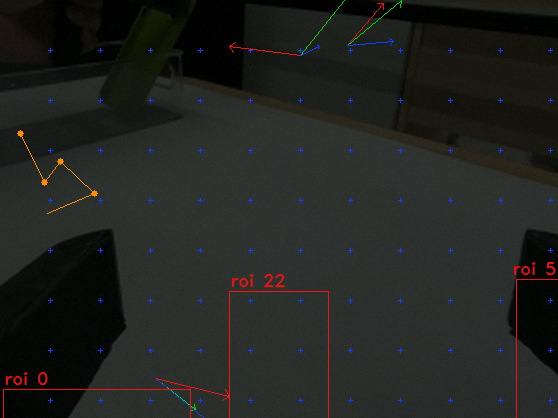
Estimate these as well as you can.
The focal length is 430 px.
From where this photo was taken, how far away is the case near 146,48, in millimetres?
470 mm.
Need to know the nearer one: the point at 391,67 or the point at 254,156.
The point at 254,156.
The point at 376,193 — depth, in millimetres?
About 351 mm from the camera.
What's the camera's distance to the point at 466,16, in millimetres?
About 1030 mm.
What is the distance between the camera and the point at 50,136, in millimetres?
Maybe 385 mm.
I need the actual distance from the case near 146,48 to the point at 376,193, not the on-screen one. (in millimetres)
Somewhere around 302 mm.
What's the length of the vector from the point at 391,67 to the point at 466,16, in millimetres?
Looks like 466 mm.
